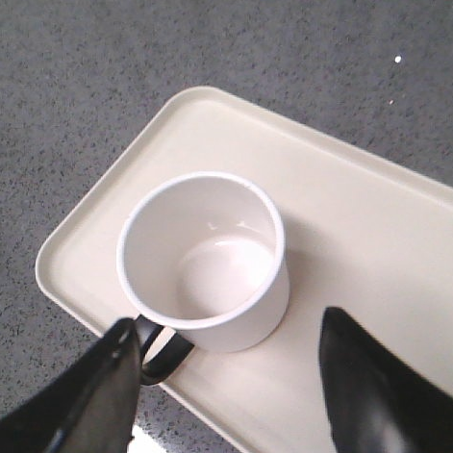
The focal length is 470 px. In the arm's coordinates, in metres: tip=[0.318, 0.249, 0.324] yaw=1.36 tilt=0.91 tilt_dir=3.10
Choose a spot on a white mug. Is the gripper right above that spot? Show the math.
White mug: at (202, 268)
Where the gripper would land: (307, 438)
Gap right in the picture ~ -0.065 m
Gap up in the picture ~ 0.114 m
Picture right, in the arm's axes = (cos(yaw), sin(yaw)) = (cos(1.36), sin(1.36)) = (0.209, 0.978)
Picture up, in the arm's axes = (-sin(yaw), cos(yaw)) = (-0.978, 0.209)
Move = gap right * picture right + gap up * picture up = -0.065 * (0.209, 0.978) + 0.114 * (-0.978, 0.209) = (-0.125, -0.040) m
New position = tip + move = (0.318, 0.249) + (-0.125, -0.040) = (0.193, 0.209) m
Length of the move = sqrt((-0.125)**2 + (-0.040)**2) = 0.131 m
Lined up (within 0.02 m)? 0.131 >= 0.02, so no
